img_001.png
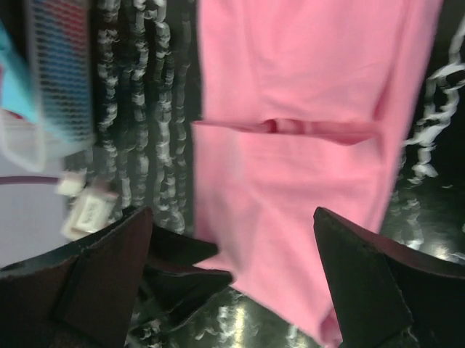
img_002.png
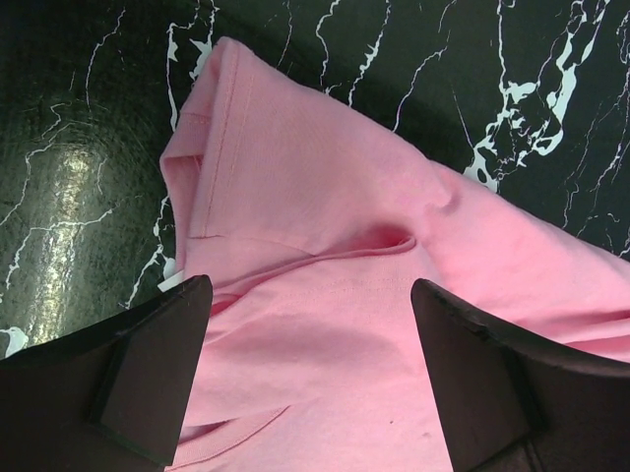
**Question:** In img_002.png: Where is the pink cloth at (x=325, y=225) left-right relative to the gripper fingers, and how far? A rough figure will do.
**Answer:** 6mm to the right

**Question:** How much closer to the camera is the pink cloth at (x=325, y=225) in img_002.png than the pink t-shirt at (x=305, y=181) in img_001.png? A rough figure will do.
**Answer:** 76mm

